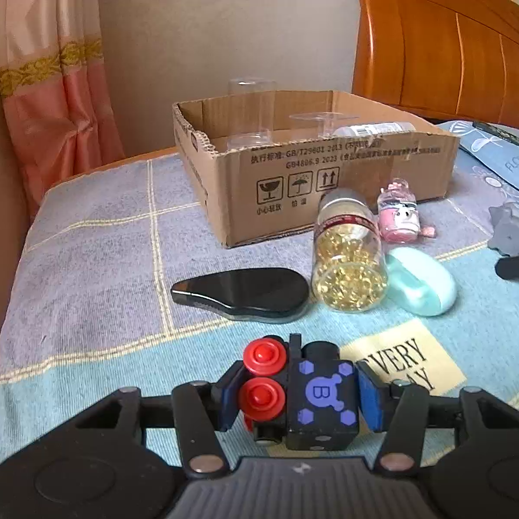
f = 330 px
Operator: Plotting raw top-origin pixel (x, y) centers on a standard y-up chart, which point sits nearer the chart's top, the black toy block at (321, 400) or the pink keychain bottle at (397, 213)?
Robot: The black toy block.
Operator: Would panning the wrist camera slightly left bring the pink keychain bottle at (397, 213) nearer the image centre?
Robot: No.
